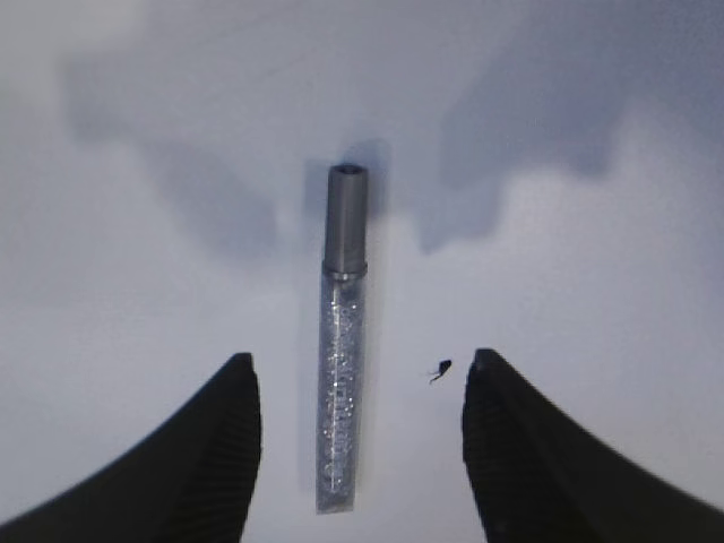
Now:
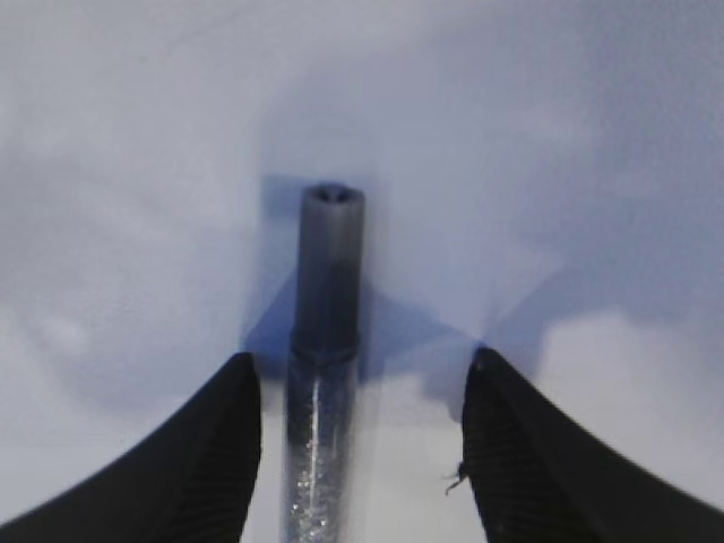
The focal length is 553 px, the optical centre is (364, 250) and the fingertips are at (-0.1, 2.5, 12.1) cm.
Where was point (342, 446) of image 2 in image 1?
[357, 338]
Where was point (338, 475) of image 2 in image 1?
[355, 360]
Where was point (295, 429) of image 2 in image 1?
[324, 324]
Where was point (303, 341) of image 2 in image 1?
[329, 265]
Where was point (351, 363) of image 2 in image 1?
[362, 281]
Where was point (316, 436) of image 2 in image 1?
[338, 328]
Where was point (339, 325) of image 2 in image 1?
[352, 253]
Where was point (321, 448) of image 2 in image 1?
[342, 338]
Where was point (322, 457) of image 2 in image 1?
[343, 344]
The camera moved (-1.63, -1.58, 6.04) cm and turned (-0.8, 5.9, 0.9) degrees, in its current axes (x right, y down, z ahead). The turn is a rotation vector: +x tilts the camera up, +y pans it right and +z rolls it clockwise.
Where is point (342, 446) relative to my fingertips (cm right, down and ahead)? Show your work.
Match in image 1: (357, 338)
Lens distortion: small
Corrected for the turn = (357, 338) rotated by (0.8, -5.9, -0.9) degrees = (301, 331)
Parallax in y = 331 - 446 = -115 px
Pixels from centre = 331 - 250 = 81 px
Depth = (focal length · move down - pixels from centre · move ahead) / parallax = (553 · (-1.58) - 81 · 6.04) / (-115) = (-873.74 - 489.24) / (-115) = -1362.98 / (-115) = 11.9 cm
Right of the camera = (x - centre x) · depth / focal length = (342 - 364) · 11.9 / 553 = -0.5 cm
Down from the camera = (y - centre y) · depth / focal length = (446 - 250) · 11.9 / 553 = 4.2 cm
From the fingertips = (right, down, depth) - fingertips = (-0.5, 4.2, 11.9) - (-0.1, 2.5, 12.1) = (-0.4, 1.7, -0.2) cm
Is that point where the fingertips would close? maybe
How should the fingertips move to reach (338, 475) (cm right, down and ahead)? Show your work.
Match in image 1: (355, 360)
Lens distortion: small
Corrected for the turn = (355, 360) rotated by (0.8, -5.9, -0.9) degrees = (300, 353)
Parallax in y = 353 - 475 = -122 px
Pixels from centre = 353 - 250 = 103 px
Depth = (focal length · move down - pixels from centre · move ahead) / parallax = (553 · (-1.58) - 103 · 6.04) / (-122) = (-873.74 - 622.12) / (-122) = -1495.86 / (-122) = 12.3 cm
Right of the camera = (x - centre x) · depth / focal length = (338 - 364) · 12.3 / 553 = -0.6 cm
Down from the camera = (y - centre y) · depth / focal length = (475 - 250) · 12.3 / 553 = 5.0 cm
From the fingertips = (right, down, depth) - fingertips = (-0.6, 5.0, 12.3) - (-0.1, 2.5, 12.1) = (-0.5, 2.5, 0.2) cm
Is that point where the fingertips would close? no
